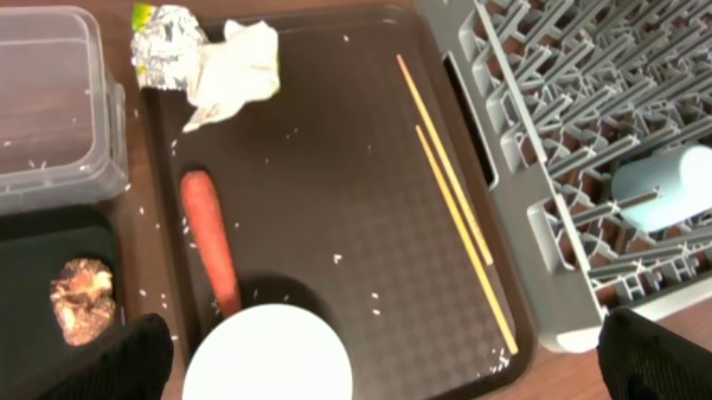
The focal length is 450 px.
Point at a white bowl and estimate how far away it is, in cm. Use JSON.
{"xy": [269, 370], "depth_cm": 36.1}
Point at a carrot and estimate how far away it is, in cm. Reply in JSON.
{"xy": [202, 204], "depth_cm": 37.7}
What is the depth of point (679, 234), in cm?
49.9
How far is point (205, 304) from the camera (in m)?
0.375
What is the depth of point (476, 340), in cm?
41.6
